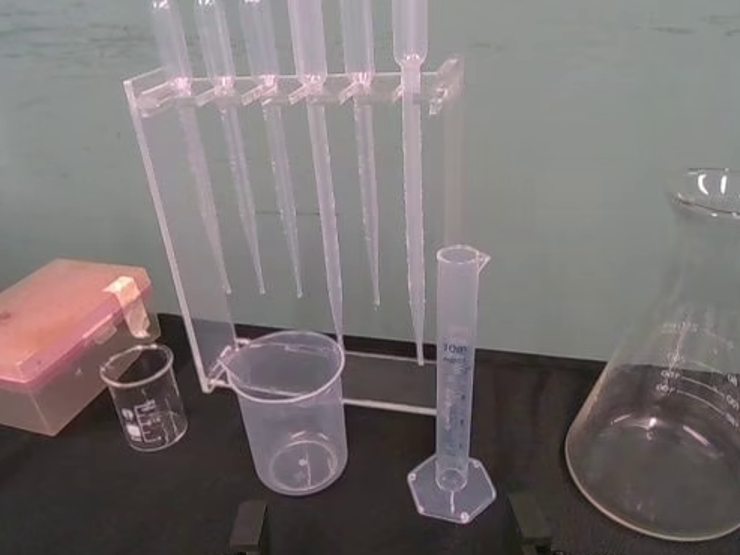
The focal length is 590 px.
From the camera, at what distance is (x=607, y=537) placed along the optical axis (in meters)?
0.265

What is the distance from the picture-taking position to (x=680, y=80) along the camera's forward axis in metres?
0.502

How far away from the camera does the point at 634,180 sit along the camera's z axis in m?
0.549

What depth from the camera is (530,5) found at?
1.664 feet

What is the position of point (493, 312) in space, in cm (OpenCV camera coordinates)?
(13.7, 4.0, 66.3)

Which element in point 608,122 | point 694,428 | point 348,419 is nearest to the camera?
point 694,428

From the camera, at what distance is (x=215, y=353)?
372 mm

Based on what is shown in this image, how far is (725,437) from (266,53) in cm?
26.8

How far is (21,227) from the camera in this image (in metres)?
0.815

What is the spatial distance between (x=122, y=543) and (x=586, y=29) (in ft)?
1.653

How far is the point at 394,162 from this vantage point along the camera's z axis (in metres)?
0.564

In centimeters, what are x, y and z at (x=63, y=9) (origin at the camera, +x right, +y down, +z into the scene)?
(-32.9, -28.7, 63.5)

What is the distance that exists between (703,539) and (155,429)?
0.904 ft

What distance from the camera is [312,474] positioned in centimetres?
29.1

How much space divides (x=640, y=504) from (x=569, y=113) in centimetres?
37.0

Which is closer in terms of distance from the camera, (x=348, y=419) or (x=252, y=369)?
(x=252, y=369)

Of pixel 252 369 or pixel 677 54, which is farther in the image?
pixel 677 54

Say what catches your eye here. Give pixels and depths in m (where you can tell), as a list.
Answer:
- pipette stand (198,218): 0.330 m
- flask (671,420): 0.265 m
- small glass beaker (144,398)
- graduated cylinder (457,375): 0.252 m
